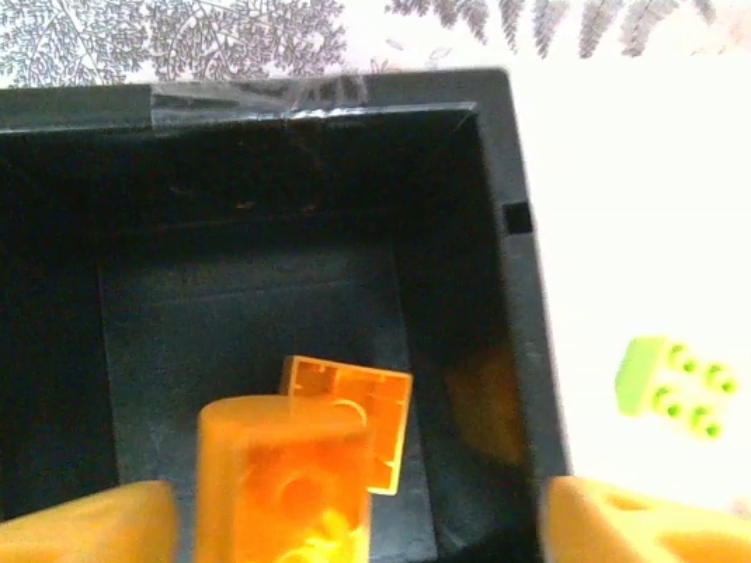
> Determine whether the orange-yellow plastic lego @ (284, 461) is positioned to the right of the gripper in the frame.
no
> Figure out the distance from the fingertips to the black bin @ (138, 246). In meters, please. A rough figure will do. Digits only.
0.12
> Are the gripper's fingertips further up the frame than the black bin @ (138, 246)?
no
